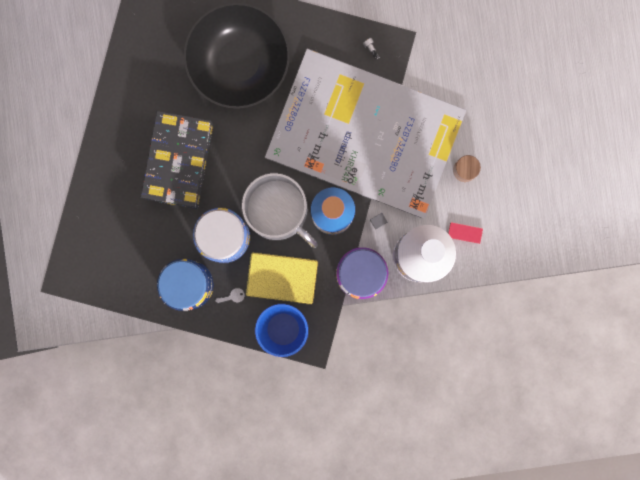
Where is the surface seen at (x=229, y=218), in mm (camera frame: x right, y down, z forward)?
(-125, -30, 2183)

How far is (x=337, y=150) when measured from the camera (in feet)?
7.50

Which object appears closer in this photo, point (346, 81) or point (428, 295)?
point (346, 81)

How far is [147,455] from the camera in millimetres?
2934

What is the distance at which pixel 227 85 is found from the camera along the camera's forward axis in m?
2.30

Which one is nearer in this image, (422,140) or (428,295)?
(422,140)

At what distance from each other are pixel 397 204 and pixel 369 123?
124 millimetres

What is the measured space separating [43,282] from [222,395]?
71.3cm

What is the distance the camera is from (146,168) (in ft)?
7.35

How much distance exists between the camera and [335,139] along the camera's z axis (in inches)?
90.05

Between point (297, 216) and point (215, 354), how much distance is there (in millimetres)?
707

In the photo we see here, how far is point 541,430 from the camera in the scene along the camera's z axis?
2.93 m

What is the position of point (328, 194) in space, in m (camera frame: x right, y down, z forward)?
(0.012, -0.062, 2.159)

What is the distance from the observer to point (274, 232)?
2.30 metres

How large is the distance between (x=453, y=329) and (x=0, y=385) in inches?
33.35

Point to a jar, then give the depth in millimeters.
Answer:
[184,284], 2182 millimeters

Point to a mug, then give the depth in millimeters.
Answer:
(276, 208), 2297 millimeters

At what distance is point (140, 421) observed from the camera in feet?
9.63
